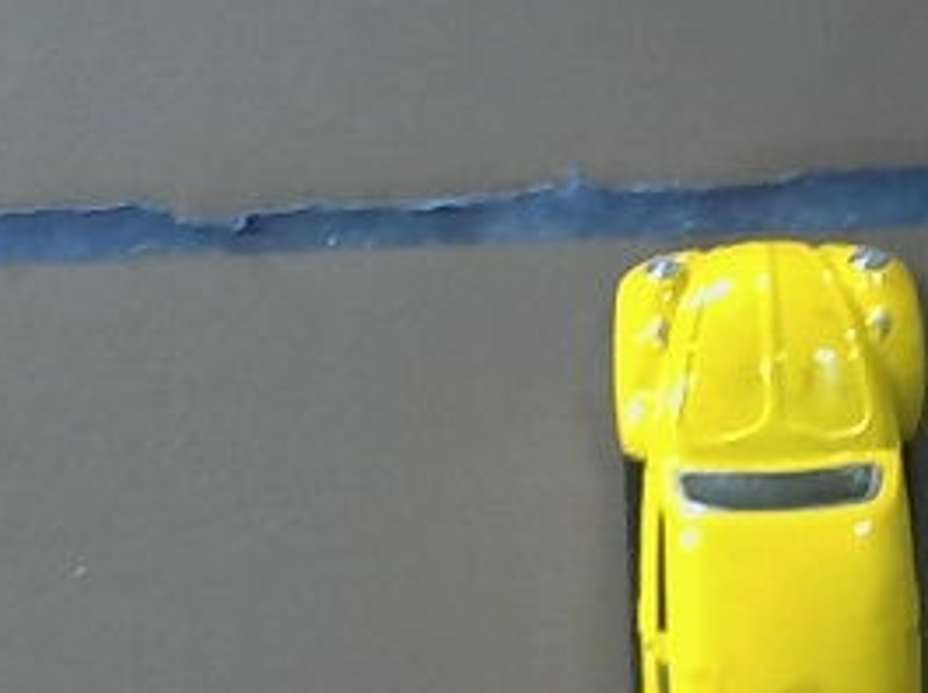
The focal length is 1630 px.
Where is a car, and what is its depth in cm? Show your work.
Pixel: (768, 355)
Endpoints: (633, 587), (916, 580)
Size in the image = √((916 − 633)² + (587 − 580)²) = 283 px
Actual size ≈ 4.3 cm
Distance from the camera = focal length × actual size ÷ size in the image = 1630 × 4.3 ÷ 283 = 24.8 cm
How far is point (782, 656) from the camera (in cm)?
23.1
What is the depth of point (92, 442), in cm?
27.3
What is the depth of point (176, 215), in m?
0.27
